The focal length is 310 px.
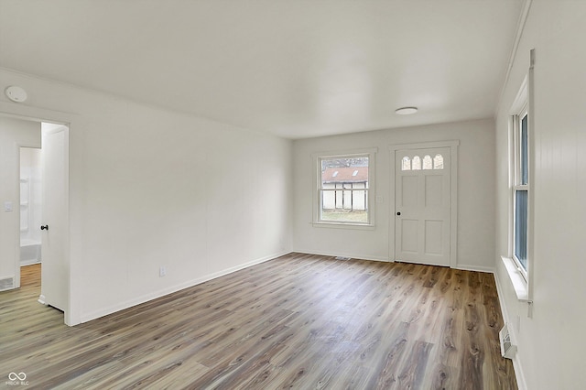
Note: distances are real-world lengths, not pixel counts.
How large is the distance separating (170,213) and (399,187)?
4.09m

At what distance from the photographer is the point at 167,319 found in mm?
3406

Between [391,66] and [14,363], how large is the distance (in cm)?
414

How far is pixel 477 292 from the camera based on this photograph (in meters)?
4.15

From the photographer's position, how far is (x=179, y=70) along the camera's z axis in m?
2.98

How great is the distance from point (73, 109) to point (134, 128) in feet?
2.21

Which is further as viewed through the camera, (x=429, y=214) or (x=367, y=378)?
(x=429, y=214)

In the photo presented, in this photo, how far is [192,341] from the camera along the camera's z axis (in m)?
2.88

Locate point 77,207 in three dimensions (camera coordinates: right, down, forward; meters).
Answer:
(-2.33, 0.13, 3.33)

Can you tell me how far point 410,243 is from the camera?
5816mm

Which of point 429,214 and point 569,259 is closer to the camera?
point 569,259

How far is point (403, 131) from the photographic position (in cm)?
582

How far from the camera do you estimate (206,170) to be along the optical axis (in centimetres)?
487

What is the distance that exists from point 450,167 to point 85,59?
17.7 ft

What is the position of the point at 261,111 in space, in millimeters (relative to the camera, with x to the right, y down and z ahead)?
(-459, -1217, 4477)

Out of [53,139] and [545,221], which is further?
[53,139]

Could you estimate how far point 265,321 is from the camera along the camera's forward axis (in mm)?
3328

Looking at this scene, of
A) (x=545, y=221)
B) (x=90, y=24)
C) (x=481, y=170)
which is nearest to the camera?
(x=545, y=221)

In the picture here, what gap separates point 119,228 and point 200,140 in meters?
1.77

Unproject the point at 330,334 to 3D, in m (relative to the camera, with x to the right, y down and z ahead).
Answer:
(0.36, 1.37, 3.02)

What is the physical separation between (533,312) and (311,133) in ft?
16.1

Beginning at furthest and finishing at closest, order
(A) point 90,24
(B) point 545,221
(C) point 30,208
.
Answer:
1. (C) point 30,208
2. (A) point 90,24
3. (B) point 545,221

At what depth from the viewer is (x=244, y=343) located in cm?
285
